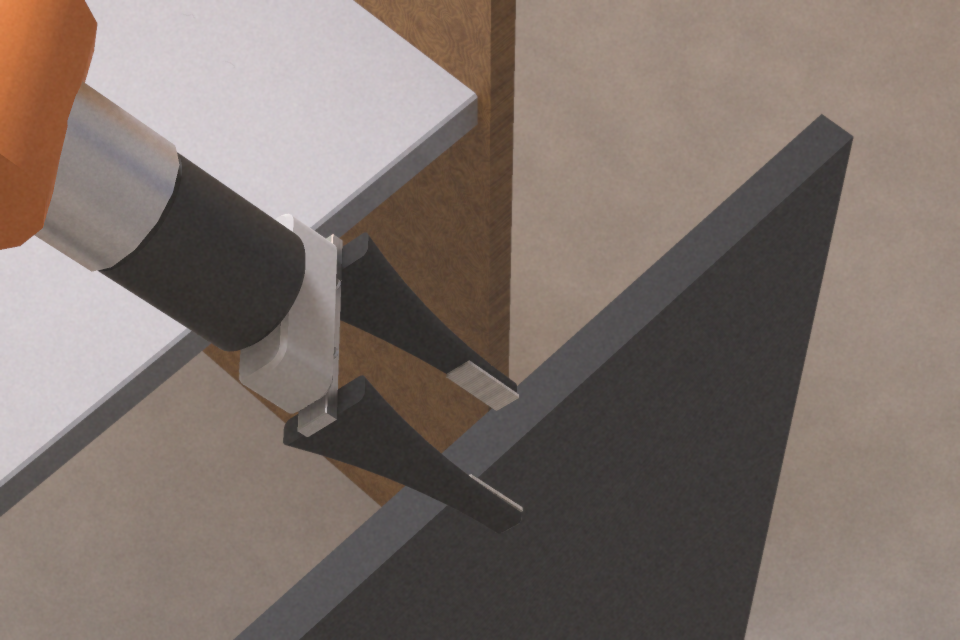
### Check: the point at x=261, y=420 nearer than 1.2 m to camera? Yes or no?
no

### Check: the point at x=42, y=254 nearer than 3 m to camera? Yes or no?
yes

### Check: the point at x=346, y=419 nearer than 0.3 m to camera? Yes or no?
no

